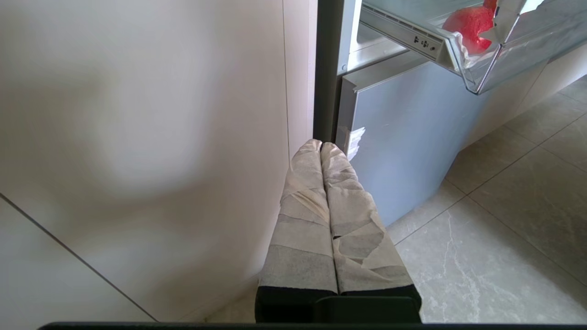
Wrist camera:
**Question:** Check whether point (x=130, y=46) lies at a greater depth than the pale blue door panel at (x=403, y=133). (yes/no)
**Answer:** no

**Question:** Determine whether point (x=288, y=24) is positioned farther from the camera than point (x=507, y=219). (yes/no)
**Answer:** no

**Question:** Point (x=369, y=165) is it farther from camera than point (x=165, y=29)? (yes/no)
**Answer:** yes

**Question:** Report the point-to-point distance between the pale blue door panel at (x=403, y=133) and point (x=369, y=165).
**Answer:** 4.5in

